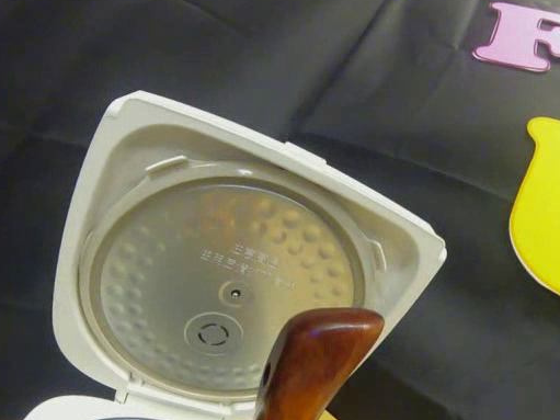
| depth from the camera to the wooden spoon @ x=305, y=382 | 85 millimeters |
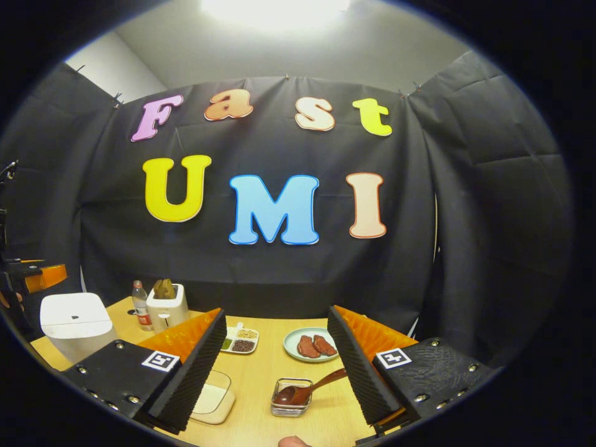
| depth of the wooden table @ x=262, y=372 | 390 millimeters |
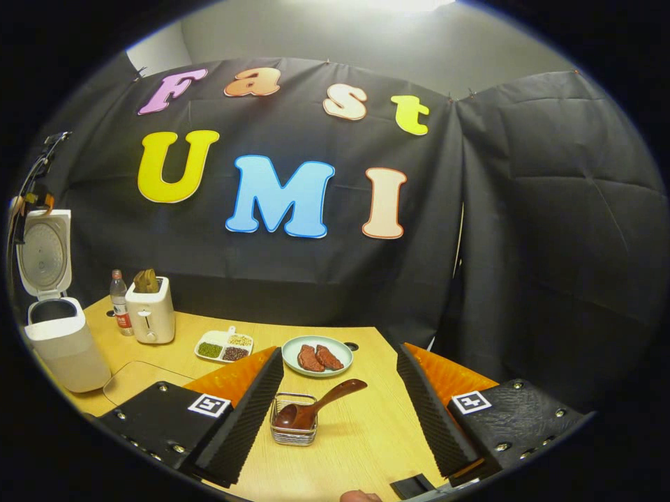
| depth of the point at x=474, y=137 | 776 millimeters |
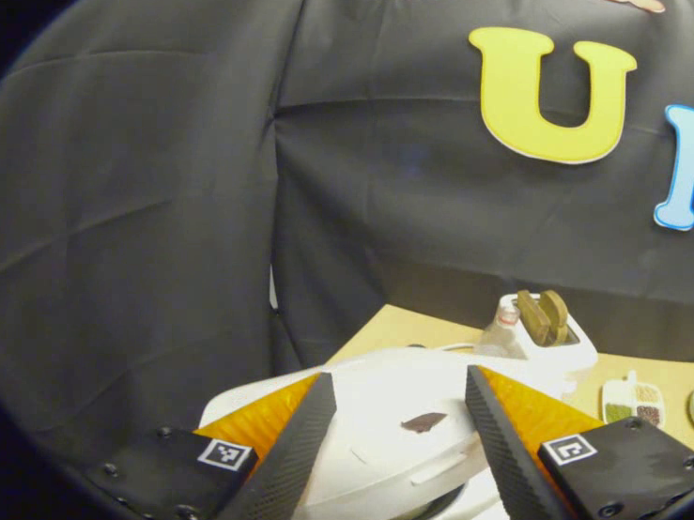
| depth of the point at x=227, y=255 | 609 millimeters |
